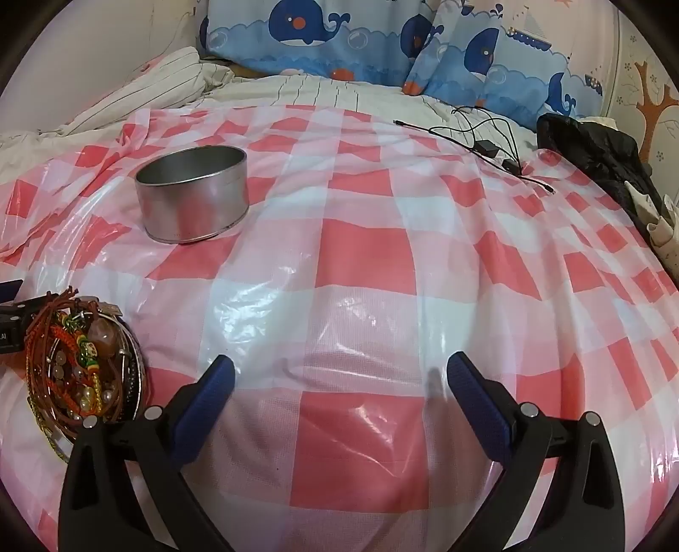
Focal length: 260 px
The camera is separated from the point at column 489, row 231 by 17.7 centimeters.
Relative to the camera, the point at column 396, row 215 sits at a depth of 18.9 centimeters.
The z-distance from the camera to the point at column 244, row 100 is 56.2 centimeters.
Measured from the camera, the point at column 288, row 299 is 13.4 centimeters away.
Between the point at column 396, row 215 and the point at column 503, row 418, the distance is 15.8 centimeters.
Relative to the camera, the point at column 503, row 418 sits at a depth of 6.0 centimeters.
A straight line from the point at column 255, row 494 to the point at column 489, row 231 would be 21.8 centimeters long.
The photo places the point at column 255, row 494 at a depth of 7.0 centimeters.
